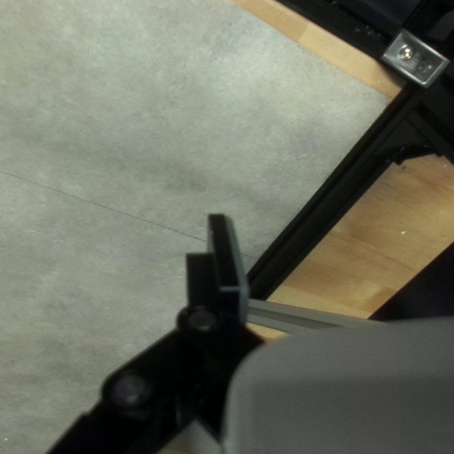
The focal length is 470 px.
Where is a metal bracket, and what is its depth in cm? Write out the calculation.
Pixel: (411, 56)
Edge pixels: (391, 42), (438, 76)
Size in the image = sqrt((438 - 391)**2 + (76 - 42)**2) = 58 px
Actual size ~ 3.5 cm
Depth = focal length * actual size / size in the image = 470 * 3.5 / 58 = 28.4 cm
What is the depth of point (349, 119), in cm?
32.4
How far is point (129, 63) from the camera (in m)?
0.286
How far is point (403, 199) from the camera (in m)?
0.379
